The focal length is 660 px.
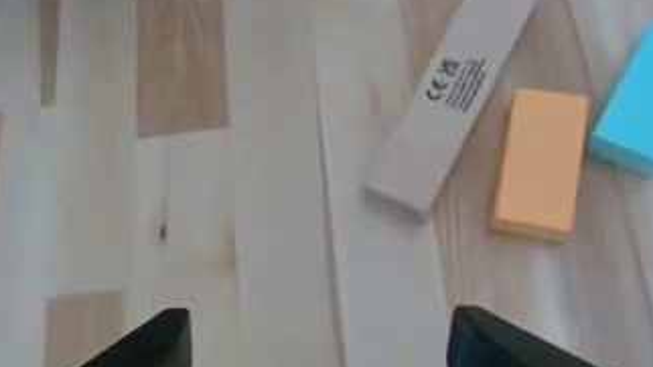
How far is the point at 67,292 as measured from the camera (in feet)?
0.950

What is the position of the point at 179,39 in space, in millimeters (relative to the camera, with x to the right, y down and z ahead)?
(-76, -74, 337)

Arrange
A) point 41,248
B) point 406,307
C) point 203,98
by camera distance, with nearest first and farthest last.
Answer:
1. point 406,307
2. point 41,248
3. point 203,98

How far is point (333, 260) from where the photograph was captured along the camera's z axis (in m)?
0.287

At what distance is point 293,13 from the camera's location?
0.338 m

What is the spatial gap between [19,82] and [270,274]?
0.571 ft

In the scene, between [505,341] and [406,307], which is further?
[406,307]

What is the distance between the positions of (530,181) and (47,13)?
264 millimetres

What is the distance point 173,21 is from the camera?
1.122ft

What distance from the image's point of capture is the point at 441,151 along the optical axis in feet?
0.949

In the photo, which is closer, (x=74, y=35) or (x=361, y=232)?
(x=361, y=232)

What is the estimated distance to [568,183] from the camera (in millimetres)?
278

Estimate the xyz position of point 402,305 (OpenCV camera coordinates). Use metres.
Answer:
(0.031, 0.051, 0.278)

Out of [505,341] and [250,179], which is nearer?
[505,341]

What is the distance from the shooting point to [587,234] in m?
0.284

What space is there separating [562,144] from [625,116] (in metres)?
0.028

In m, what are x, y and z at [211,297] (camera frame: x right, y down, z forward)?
(-0.051, 0.050, 0.285)

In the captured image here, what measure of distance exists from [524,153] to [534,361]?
21.1 centimetres

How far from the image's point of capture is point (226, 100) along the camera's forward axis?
32.2cm

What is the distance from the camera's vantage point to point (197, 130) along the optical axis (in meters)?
0.317

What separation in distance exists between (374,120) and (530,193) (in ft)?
0.254

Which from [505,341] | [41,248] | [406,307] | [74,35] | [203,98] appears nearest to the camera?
[505,341]

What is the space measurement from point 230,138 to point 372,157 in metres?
0.068
